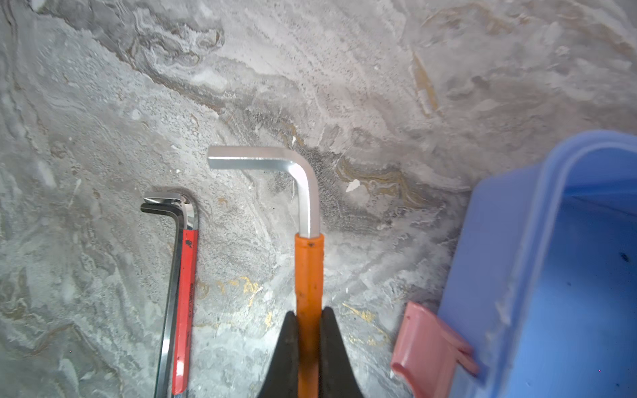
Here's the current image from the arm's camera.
The distance from the camera to the spot at pixel 319,238 comes out to 9 centimetres.
Measured from the camera, the spot at pixel 554,290 is 17 centimetres away.
Of the spot at pixel 287,42 and the spot at pixel 467,378, the one sitting further away is the spot at pixel 287,42.
From the lens, the spot at pixel 329,121 is about 19 centimetres away.
The direct distance between the spot at pixel 467,378 and the spot at pixel 182,35 works out to 32 centimetres.
